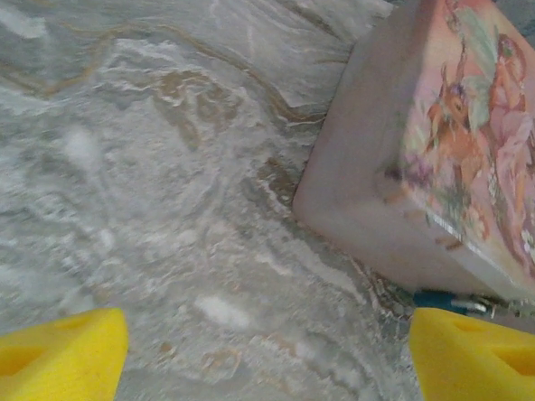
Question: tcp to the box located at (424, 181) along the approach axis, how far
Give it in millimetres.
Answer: 77 millimetres.

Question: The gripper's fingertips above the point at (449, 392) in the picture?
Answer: Yes.

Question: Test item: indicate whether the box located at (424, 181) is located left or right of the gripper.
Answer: Right.

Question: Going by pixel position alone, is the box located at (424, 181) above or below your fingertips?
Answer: Above.

